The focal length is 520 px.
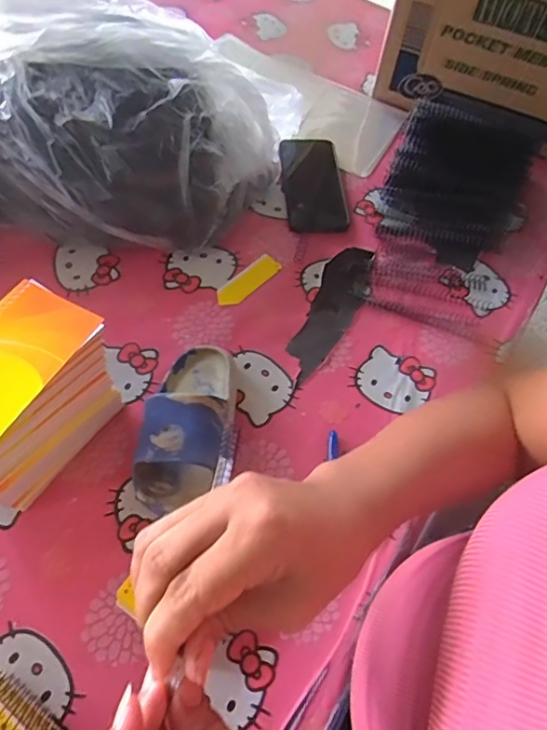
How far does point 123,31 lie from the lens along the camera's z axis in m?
0.52

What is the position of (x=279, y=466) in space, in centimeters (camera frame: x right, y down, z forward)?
(0.6, 9.8, 50.0)

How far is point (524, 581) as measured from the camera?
0.23 metres

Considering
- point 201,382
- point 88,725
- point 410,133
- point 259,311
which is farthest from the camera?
point 410,133

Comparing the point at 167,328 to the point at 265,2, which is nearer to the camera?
the point at 167,328

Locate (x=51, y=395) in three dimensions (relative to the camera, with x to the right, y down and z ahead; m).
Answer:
(-0.168, 0.023, 0.394)

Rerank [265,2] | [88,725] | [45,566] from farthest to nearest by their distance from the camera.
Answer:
[265,2] → [45,566] → [88,725]

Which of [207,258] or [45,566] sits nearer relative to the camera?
[45,566]

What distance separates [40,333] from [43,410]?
0.06 m

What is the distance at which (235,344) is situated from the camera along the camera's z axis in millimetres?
566

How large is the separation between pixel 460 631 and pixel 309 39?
96.4 centimetres

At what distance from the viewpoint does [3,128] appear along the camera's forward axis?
52.5cm

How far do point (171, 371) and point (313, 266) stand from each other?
221mm

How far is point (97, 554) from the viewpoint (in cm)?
44.7

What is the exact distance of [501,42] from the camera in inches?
26.97

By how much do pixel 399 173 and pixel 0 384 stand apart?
546 millimetres

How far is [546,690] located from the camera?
0.20m

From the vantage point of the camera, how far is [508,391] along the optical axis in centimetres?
36.8

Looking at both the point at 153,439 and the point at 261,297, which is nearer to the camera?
the point at 153,439

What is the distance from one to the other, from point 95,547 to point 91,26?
494 mm

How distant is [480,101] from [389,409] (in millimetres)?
500

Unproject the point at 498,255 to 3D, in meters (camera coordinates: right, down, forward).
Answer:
(0.279, -0.136, 0.649)

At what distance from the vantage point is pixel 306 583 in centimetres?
22.2
